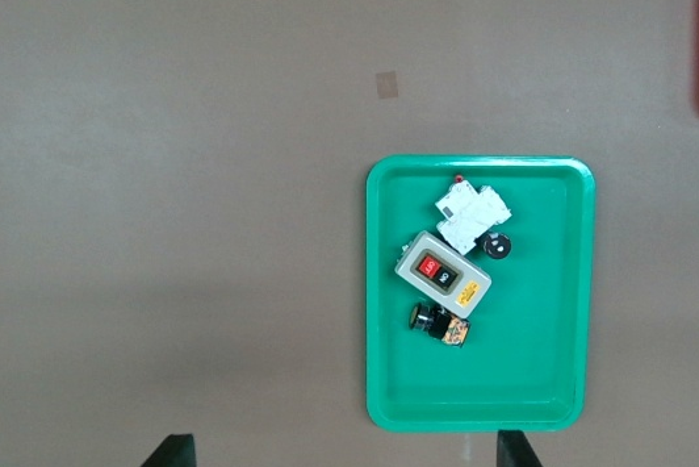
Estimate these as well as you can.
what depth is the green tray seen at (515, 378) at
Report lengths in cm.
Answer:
Close to 63.2 centimeters.
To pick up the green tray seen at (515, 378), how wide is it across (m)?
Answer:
It's about 0.262 meters across.
